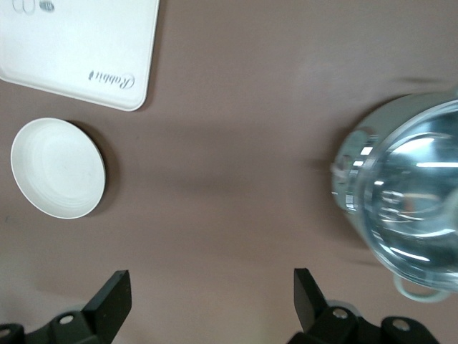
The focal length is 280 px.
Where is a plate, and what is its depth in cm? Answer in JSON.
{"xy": [57, 168], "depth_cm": 55.4}
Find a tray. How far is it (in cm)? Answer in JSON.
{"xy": [79, 50], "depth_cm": 47.8}
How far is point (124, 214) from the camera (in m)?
0.557
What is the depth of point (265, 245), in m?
0.517
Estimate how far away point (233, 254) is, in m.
0.534
